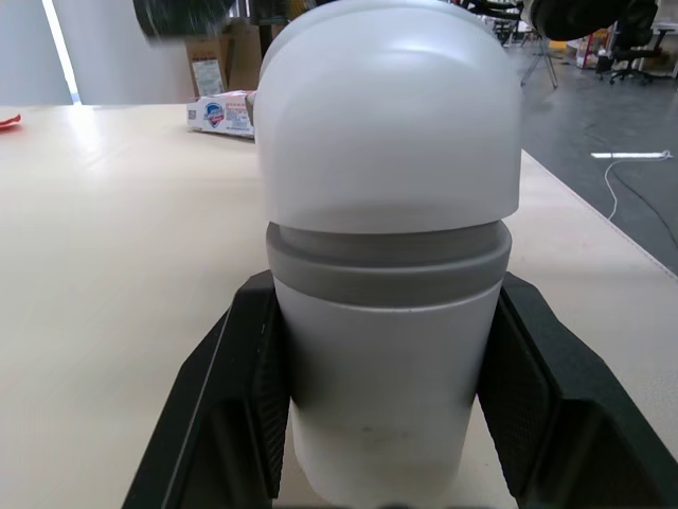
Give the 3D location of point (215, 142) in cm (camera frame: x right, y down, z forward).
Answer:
(-12.2, -10.7, 40.0)

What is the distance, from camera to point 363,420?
0.242 ft

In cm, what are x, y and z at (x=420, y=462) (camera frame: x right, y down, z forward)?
(1.5, 4.1, 7.9)

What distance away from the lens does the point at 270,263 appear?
2.77 inches

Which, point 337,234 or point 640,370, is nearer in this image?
point 337,234

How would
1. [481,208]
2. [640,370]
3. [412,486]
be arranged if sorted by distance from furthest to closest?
[640,370] → [412,486] → [481,208]

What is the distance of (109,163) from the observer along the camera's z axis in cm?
35.0

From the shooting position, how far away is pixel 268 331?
0.223ft

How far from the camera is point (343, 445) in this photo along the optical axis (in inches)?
3.09

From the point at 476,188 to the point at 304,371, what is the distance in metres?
0.043

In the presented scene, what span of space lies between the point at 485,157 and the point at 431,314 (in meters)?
0.024

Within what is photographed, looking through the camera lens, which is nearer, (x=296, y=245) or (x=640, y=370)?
(x=296, y=245)

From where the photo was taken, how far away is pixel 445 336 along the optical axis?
66mm

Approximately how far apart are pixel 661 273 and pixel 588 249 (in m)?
0.032

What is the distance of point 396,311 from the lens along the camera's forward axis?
2.43 inches

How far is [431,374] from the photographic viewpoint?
6.9 cm

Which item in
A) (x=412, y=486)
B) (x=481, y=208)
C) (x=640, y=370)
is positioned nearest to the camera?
(x=481, y=208)

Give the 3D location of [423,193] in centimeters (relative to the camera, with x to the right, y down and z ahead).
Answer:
(1.1, -0.8, 5.8)

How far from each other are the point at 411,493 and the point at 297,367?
0.036 meters

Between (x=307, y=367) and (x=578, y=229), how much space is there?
0.212m

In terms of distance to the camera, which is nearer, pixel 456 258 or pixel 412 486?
pixel 456 258

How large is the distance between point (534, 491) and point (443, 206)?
49 millimetres

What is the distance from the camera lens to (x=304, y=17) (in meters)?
0.066
